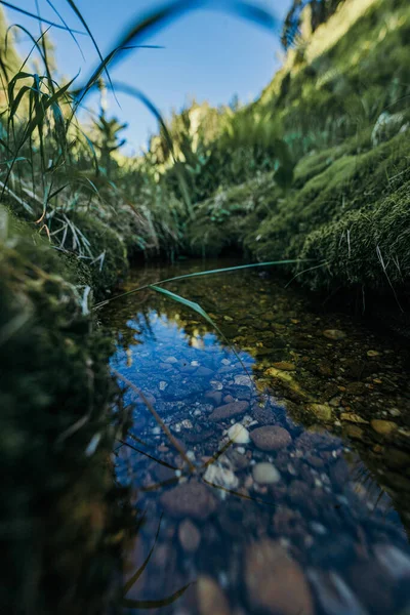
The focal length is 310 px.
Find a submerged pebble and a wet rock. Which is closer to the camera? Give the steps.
Submerged pebble: pixel (271, 438), depth ≈ 39.6 cm
Wet rock: pixel (189, 501), depth ≈ 32.2 cm
Compare the depths: 32.2 < 39.6
Closer: wet rock
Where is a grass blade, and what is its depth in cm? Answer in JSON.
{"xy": [202, 273], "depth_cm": 46.5}
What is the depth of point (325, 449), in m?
0.376
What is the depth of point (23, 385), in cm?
22.1
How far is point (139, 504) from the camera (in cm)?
31.6
